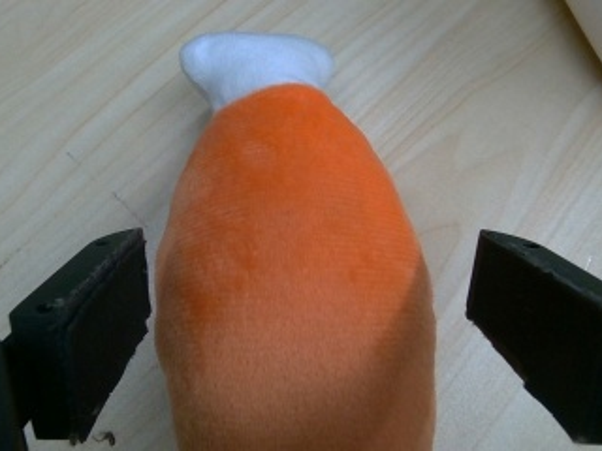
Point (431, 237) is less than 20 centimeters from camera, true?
Yes
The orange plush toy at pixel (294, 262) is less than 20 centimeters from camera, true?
Yes
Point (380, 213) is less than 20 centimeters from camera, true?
Yes
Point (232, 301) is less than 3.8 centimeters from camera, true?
No
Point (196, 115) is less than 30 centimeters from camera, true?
Yes
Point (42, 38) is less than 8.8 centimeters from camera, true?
No
